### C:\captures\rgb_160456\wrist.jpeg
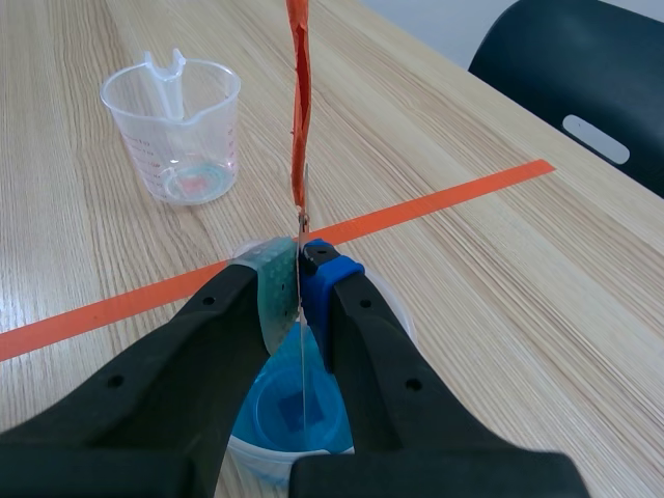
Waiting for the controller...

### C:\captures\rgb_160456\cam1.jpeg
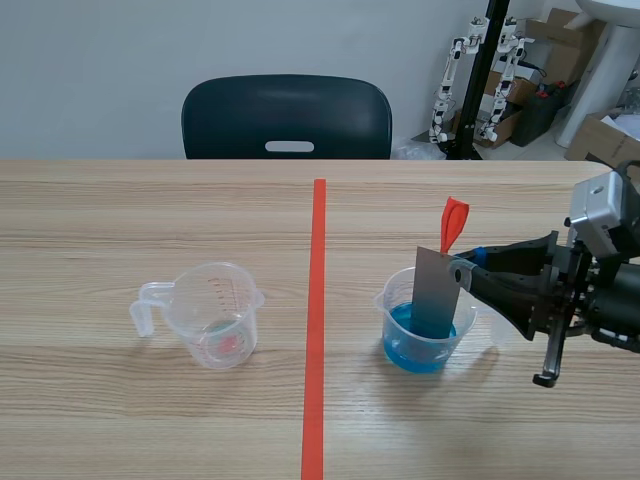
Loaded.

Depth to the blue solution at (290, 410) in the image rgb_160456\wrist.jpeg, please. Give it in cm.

21.8

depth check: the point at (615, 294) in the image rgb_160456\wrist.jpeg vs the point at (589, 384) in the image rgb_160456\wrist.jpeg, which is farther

point at (615, 294) in the image rgb_160456\wrist.jpeg

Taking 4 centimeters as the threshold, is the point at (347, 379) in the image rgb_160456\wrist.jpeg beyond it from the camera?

yes

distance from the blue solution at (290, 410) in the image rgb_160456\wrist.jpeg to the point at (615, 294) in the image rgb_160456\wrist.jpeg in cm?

24.9

